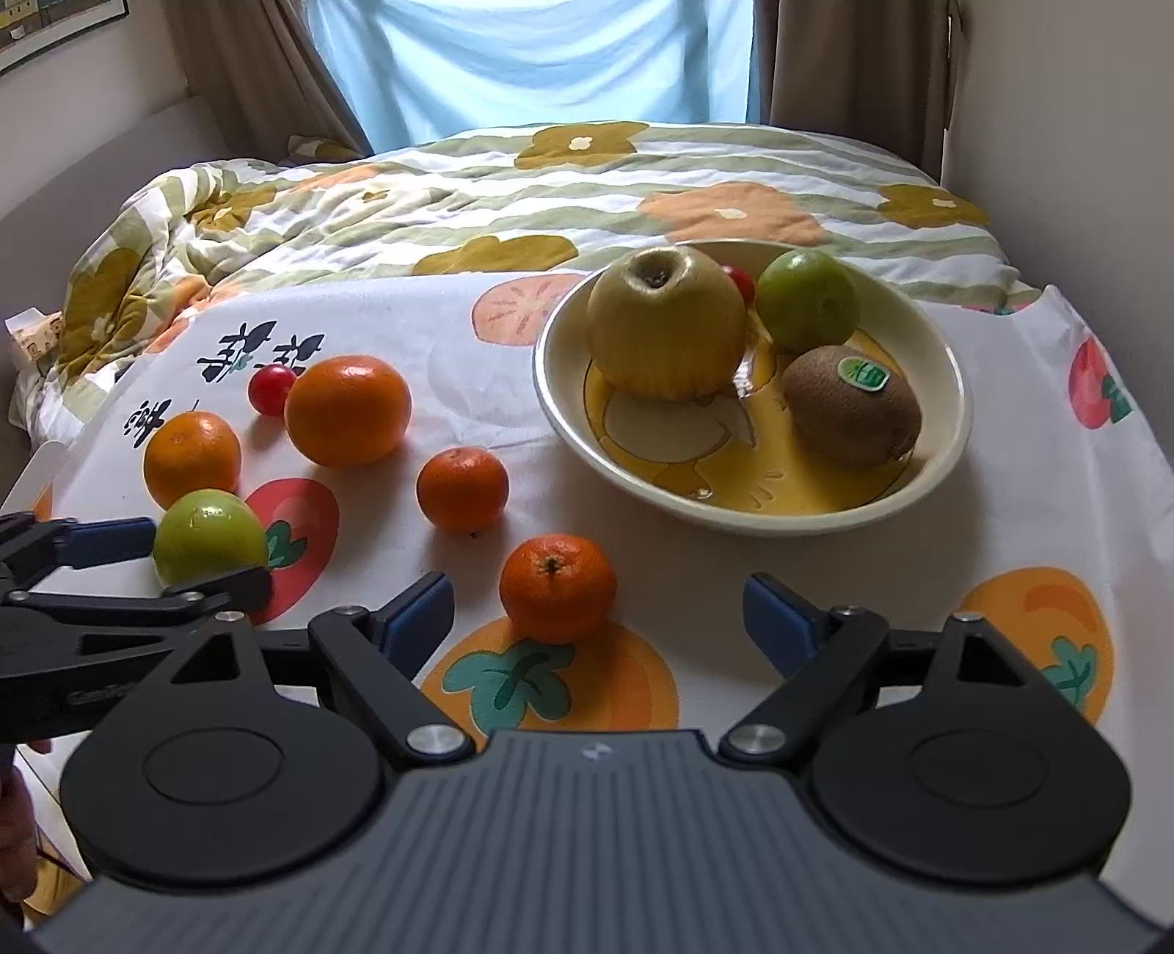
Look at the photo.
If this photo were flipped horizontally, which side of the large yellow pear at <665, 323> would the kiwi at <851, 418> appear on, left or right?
left
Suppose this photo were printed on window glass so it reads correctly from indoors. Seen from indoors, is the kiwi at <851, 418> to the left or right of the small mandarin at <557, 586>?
right
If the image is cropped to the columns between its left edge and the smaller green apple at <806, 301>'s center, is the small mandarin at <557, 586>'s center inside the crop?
yes
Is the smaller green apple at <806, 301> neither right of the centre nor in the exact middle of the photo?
no
